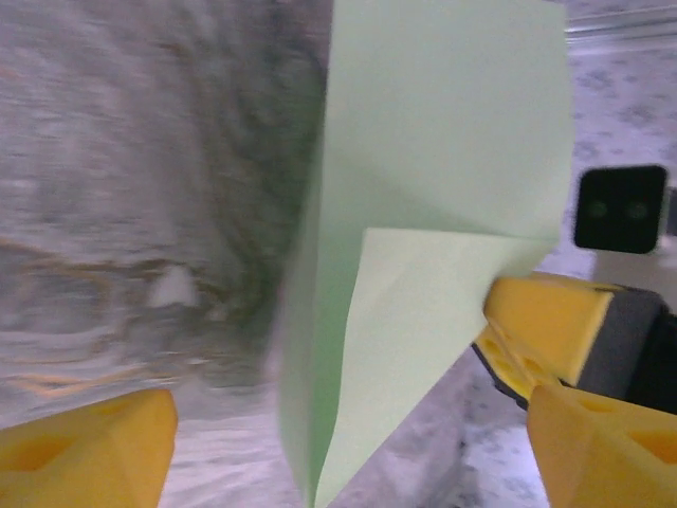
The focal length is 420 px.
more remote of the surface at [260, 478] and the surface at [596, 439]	The surface at [260, 478].
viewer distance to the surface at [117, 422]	7.3 centimetres.
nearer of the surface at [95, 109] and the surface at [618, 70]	The surface at [95, 109].
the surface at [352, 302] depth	12.1 centimetres.
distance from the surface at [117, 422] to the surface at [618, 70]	80.1 centimetres.
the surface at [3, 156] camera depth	11.5 centimetres.
